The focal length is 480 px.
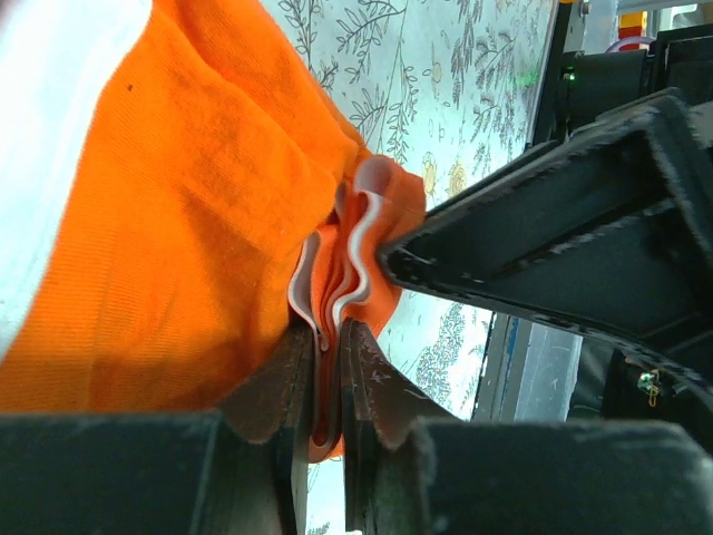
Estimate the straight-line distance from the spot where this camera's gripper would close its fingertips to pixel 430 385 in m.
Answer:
0.136

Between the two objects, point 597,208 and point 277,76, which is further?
point 597,208

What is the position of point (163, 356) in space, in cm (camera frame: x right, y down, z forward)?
(-4.3, 2.0, 10.5)

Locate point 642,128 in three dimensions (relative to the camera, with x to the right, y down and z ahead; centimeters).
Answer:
(7.1, -3.4, 12.1)

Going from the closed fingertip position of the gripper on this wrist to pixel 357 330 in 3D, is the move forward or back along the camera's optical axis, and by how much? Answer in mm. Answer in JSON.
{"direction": "back", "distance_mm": 22}

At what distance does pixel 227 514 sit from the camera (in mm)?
35

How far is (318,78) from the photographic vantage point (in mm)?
152

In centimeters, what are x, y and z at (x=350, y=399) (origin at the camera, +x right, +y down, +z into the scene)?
(-0.1, 2.3, 8.4)

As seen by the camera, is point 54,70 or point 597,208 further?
point 597,208

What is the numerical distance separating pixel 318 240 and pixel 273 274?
0.020 m

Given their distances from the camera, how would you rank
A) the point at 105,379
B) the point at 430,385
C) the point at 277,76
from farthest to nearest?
1. the point at 430,385
2. the point at 277,76
3. the point at 105,379

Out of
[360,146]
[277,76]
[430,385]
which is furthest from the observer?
[430,385]

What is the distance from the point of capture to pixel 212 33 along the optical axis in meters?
0.102

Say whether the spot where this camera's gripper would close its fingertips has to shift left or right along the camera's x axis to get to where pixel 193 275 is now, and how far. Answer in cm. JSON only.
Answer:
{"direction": "left", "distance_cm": 2.9}

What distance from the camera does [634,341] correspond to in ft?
0.454

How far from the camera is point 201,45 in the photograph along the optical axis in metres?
0.101

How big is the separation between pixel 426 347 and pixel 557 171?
0.138 metres

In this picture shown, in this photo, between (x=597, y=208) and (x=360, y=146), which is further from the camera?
(x=360, y=146)

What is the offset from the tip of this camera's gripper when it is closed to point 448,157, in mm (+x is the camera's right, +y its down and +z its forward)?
(55, -77, 101)

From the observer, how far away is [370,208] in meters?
0.147

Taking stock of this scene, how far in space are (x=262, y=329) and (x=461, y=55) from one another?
0.195 m

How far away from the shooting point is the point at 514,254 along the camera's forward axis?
14.5 centimetres

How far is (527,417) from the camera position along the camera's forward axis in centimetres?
50.0

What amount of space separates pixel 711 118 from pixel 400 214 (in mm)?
83

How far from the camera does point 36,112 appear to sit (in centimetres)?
6.7

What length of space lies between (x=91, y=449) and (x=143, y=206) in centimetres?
7.2

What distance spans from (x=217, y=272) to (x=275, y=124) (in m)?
0.037
